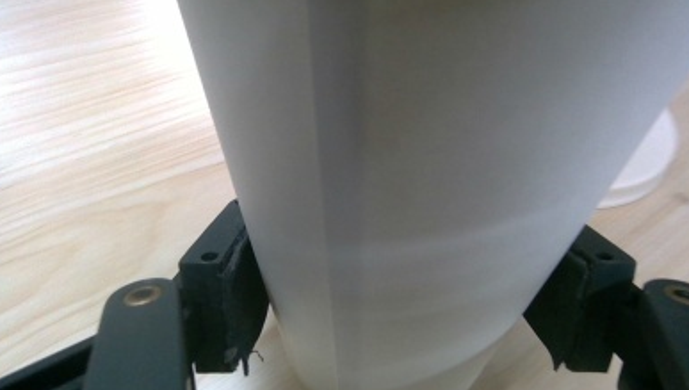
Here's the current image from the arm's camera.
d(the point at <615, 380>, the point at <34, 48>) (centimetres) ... 27.6
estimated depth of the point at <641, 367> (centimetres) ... 6.0
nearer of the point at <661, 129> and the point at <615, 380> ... point at <615, 380>
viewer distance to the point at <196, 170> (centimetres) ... 15.1
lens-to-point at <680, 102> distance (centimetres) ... 18.4
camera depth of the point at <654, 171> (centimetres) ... 15.2
